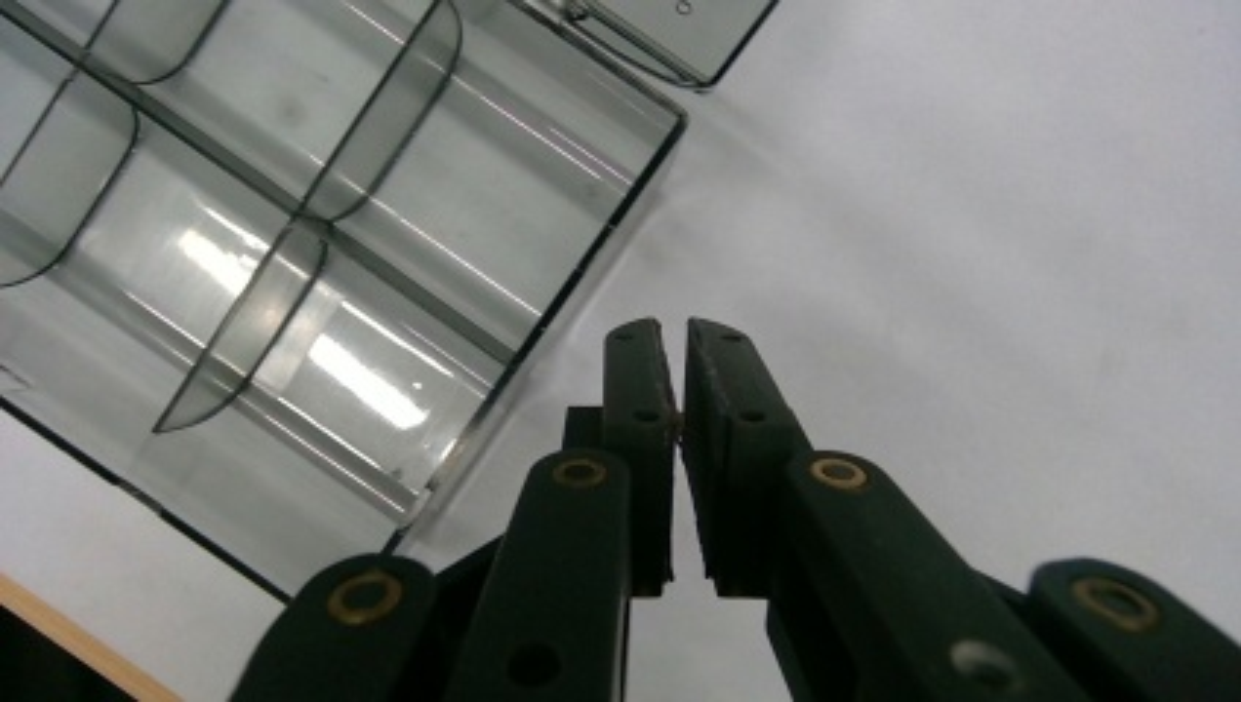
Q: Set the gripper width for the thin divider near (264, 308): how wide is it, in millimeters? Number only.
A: 13
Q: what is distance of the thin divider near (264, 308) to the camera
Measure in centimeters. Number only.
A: 16.5
